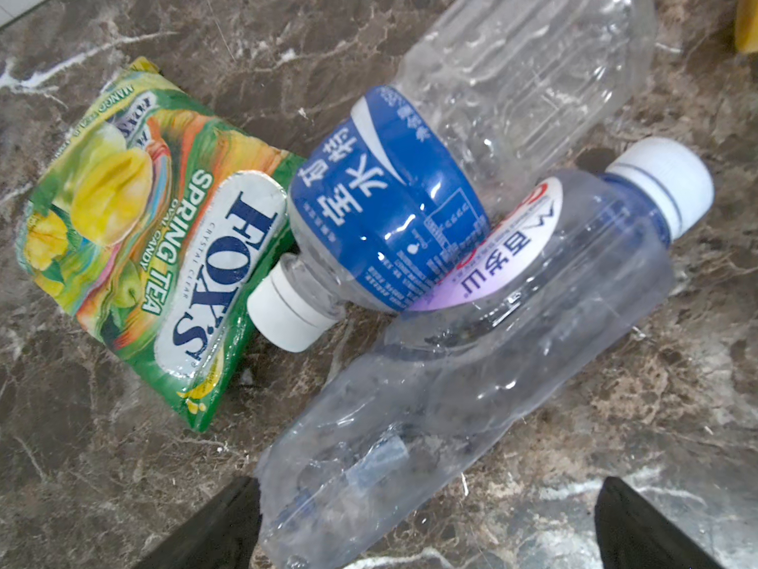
Question: If this photo were printed and then turned round through a half circle, which side would the plastic bottle @ (x=517, y=72) be on, left or right?
Answer: left

Question: If the robot turns its camera a little to the left, does the plastic bottle @ (x=517, y=72) move toward the middle of the view?
Answer: no

